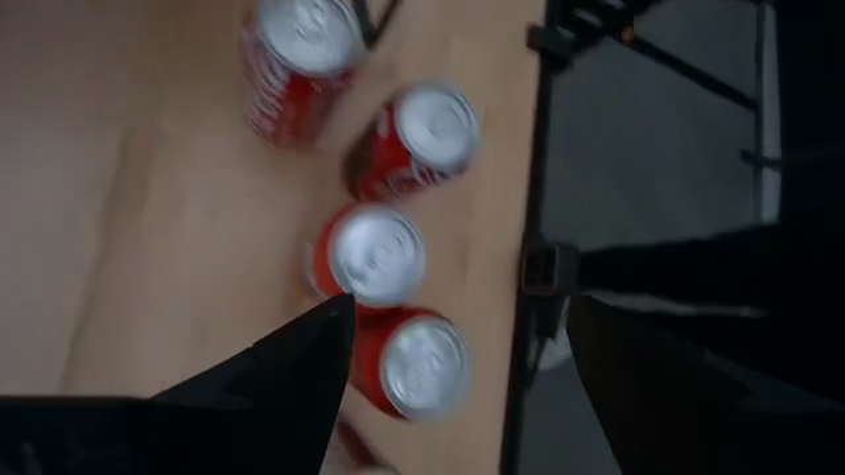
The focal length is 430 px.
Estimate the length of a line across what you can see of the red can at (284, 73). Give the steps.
Actual size ≈ 6.3 cm
Opposite edges: (246, 73), (353, 73)
Apparent size = 353 − 246 = 107 px
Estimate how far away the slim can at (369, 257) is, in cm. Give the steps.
Actual size ≈ 6.2 cm
Opposite edges: (317, 236), (421, 278)
Apparent size = √((421 − 317)² + (278 − 236)²) = 112 px
Depth = focal length × actual size ÷ apparent size = 430 × 6.2 ÷ 112 = 23.8 cm
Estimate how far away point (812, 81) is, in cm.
197.4
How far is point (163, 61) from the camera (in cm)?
30.8
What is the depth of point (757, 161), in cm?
202.5
